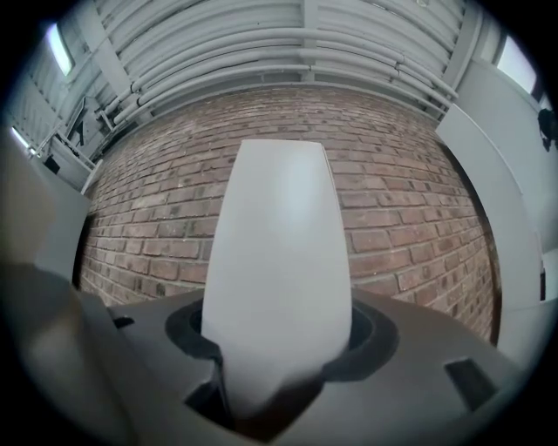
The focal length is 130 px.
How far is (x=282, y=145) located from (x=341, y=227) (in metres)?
0.068

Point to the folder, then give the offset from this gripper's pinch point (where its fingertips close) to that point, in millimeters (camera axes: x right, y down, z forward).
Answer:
(280,260), offset (8, -35, -49)

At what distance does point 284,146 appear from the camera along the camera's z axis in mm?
85

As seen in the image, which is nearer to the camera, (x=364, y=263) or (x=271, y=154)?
(x=271, y=154)

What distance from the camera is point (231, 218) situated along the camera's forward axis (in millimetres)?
63

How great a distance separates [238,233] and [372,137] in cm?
69.7

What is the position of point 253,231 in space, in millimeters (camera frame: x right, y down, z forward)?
(-12, 5, 61)

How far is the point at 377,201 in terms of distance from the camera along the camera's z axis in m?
0.326

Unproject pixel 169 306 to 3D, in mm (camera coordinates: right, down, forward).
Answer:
(-50, 40, 44)

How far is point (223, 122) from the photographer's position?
54.2 cm

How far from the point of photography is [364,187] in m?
0.346

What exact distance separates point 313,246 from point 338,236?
15mm

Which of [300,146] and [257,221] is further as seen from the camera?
[300,146]

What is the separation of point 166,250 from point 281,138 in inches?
21.20

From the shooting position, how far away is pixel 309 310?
49 millimetres

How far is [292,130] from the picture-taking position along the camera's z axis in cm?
46.9

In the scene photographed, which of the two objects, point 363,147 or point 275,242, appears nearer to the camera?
point 275,242

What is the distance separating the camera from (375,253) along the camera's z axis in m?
0.273
